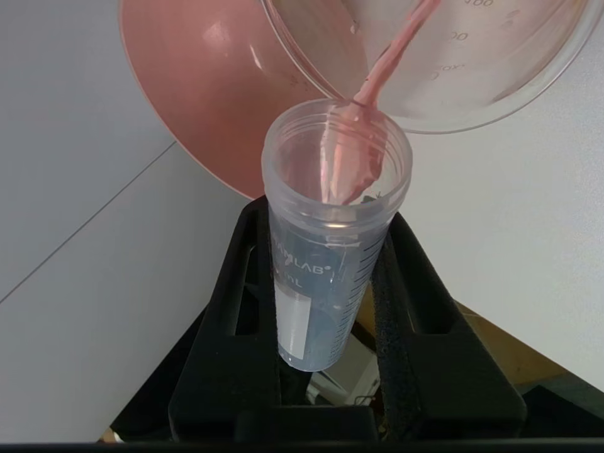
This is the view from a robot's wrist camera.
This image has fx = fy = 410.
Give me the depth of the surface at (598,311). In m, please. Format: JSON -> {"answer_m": 0.285}
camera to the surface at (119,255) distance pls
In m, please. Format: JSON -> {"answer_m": 0.449}
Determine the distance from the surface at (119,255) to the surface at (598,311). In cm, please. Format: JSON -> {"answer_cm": 44.2}
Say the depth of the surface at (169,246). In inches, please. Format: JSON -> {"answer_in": 21.2}
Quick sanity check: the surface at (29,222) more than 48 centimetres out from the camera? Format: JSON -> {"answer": false}
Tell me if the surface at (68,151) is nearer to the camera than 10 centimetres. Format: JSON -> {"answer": false}
